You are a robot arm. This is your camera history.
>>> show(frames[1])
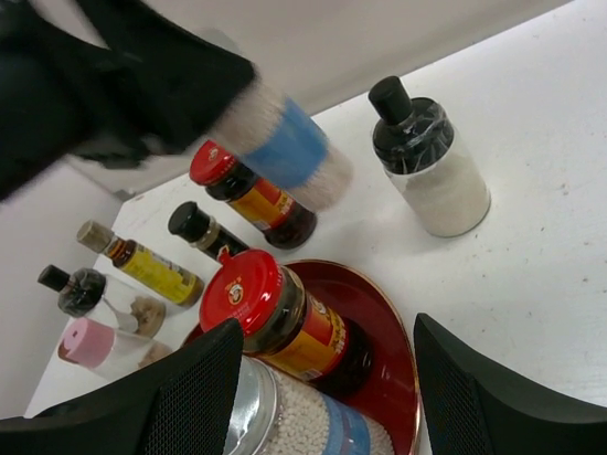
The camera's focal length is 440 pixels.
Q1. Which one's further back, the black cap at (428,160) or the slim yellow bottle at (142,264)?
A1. The slim yellow bottle

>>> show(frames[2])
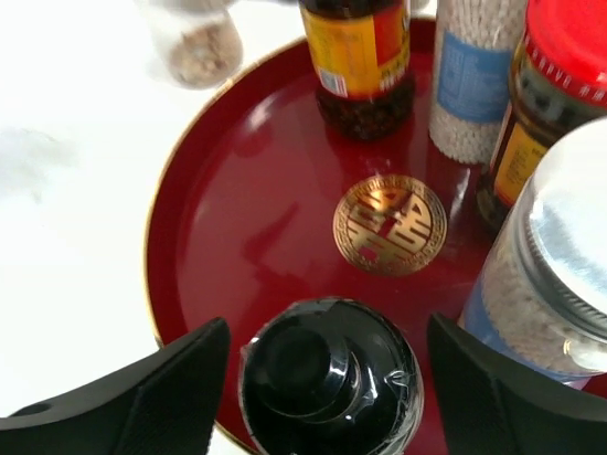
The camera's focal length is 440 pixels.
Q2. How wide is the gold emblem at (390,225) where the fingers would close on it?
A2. 71 mm

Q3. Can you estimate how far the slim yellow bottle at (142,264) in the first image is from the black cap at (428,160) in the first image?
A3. 346 mm

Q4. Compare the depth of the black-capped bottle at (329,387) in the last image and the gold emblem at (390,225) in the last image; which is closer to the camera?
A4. The black-capped bottle

